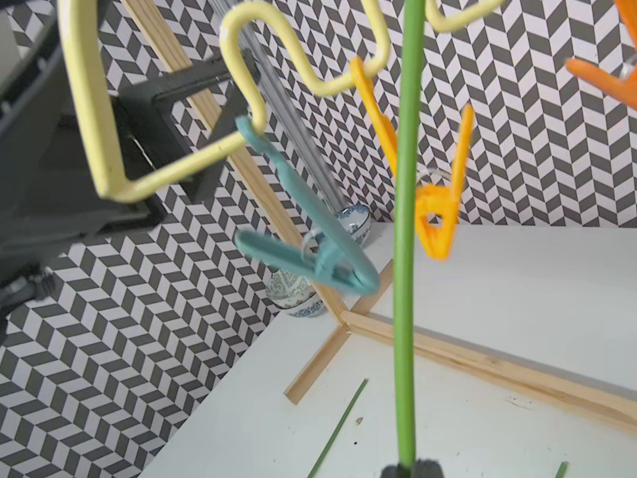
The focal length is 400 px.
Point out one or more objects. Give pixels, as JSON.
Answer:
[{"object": "clothes hanger", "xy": [80, 32]}, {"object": "yellow tulip", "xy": [405, 310]}]

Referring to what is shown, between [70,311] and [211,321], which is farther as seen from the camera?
[211,321]

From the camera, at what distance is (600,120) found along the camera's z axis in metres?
0.440

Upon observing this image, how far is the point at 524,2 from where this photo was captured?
429 millimetres

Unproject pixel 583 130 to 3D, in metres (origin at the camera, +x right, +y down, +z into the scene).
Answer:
(0.335, -0.128, 0.460)

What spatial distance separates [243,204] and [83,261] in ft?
0.838

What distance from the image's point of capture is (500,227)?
60.6 centimetres

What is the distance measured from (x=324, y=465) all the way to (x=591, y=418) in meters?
0.292

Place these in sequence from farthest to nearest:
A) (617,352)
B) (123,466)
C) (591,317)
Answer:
(123,466)
(591,317)
(617,352)

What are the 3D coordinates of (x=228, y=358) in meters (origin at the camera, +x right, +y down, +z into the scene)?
(-0.157, 0.207, 0.770)

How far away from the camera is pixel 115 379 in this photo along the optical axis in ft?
2.175

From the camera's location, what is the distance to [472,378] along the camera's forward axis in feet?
1.442

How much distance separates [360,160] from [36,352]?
1.823 ft

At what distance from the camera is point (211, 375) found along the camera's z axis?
2.473 ft

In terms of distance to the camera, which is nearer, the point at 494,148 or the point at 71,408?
the point at 494,148

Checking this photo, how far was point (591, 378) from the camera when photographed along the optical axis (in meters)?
0.367

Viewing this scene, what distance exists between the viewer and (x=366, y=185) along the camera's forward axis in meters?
0.780

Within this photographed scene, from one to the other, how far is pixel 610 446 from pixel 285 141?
673mm
